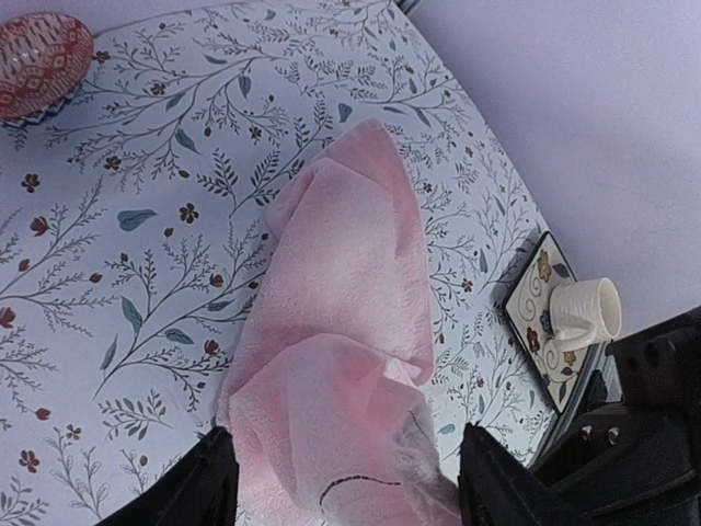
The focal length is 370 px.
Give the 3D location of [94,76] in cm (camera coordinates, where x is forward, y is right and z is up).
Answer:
(26.7, -23.7, 17.1)

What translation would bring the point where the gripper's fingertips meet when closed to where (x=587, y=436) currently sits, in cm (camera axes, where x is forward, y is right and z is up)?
(1.8, 9.2, -1.7)

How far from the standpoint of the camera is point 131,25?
29.7 centimetres

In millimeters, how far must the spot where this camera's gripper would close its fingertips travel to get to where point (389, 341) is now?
252

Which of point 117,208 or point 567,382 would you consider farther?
point 567,382

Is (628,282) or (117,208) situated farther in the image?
(628,282)

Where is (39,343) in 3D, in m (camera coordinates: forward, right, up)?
(0.201, -0.221, -0.062)

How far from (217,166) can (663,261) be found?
683mm

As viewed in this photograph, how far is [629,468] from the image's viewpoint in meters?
0.074

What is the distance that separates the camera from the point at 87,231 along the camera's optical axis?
24.0 centimetres

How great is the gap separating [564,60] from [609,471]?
0.594 meters

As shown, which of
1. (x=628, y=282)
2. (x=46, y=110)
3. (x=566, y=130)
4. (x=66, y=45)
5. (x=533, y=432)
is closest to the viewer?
(x=46, y=110)

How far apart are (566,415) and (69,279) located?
2.109ft

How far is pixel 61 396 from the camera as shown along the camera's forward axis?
0.200 meters

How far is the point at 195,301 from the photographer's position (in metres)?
0.272

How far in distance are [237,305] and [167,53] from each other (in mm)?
266

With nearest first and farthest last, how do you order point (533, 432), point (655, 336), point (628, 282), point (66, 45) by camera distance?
point (655, 336)
point (66, 45)
point (533, 432)
point (628, 282)

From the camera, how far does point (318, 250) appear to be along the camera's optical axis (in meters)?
0.305

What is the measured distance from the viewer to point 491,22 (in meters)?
0.508

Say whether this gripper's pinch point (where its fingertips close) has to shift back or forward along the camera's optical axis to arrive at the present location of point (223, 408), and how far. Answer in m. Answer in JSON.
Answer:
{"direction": "forward", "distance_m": 0.164}

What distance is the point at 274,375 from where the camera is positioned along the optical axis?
26.2cm

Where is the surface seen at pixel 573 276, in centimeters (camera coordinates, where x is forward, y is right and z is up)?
(54.5, 37.8, -3.1)

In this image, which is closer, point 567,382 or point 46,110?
point 46,110

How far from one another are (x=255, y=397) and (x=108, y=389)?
11.1 cm

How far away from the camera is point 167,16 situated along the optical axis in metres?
0.321

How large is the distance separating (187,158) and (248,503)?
0.957 ft

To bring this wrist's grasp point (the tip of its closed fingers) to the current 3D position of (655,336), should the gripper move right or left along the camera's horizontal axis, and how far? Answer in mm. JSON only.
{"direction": "right", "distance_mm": 100}
